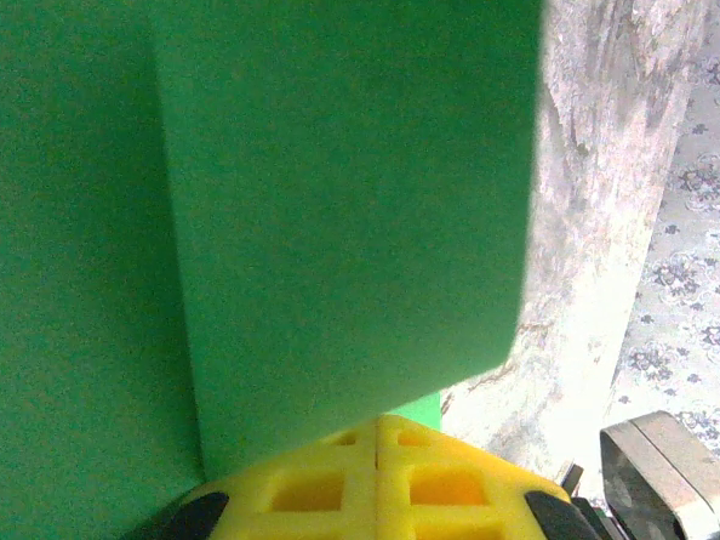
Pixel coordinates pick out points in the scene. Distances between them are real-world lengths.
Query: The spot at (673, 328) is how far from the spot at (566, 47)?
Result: Somewhere around 567 mm.
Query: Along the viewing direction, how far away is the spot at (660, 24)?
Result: It's roughly 245 mm from the lens.
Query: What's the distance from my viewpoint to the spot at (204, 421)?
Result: Approximately 62 mm.
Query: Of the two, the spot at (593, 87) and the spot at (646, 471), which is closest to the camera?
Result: The spot at (646, 471) is closer.
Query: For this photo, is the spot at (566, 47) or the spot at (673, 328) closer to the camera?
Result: The spot at (566, 47).
